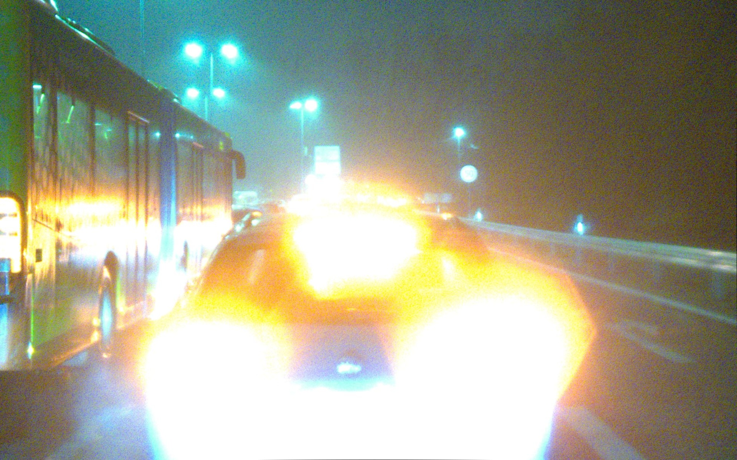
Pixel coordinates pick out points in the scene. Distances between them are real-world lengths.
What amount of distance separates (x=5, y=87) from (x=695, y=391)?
20.3 ft

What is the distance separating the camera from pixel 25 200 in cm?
820

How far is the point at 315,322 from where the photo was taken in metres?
5.20

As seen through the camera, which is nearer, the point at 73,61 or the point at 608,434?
the point at 608,434

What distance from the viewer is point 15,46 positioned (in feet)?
26.7

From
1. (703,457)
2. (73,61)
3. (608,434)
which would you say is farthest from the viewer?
(73,61)

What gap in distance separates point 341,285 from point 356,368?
34 centimetres

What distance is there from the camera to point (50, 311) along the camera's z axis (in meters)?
8.72

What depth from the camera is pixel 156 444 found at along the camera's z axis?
575cm

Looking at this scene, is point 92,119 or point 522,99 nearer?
point 92,119

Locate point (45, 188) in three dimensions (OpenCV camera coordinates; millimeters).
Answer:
(-2062, -240, 8457)

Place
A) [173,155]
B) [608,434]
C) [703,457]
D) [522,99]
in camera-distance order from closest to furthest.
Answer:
[703,457], [608,434], [173,155], [522,99]

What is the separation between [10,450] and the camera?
8.02m

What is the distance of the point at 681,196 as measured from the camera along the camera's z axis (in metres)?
40.3

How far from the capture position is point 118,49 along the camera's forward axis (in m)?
12.6

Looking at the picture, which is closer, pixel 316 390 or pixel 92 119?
pixel 316 390

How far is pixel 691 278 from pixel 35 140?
1898 cm

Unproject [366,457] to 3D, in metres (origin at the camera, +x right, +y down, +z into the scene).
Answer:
(0.00, 0.89, 5.09)

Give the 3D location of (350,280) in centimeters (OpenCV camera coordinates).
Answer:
(-6, 22, 521)

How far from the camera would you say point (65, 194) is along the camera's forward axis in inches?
361

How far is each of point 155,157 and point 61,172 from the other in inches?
216

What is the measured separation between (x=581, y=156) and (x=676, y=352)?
4683 cm

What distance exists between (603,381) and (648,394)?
62 centimetres
